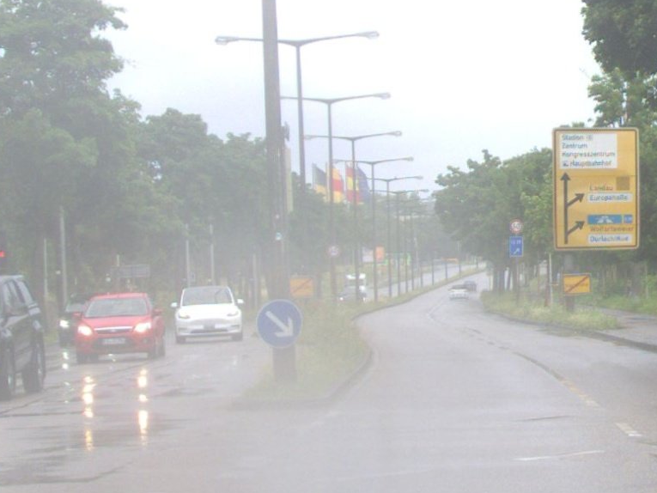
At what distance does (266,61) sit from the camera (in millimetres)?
36407

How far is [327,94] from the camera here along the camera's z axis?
119 ft

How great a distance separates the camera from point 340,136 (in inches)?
1432

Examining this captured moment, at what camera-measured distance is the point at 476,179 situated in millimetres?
36353

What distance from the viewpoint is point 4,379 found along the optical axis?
138 ft

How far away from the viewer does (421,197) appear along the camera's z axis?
36.5 meters

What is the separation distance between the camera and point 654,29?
62.0 metres
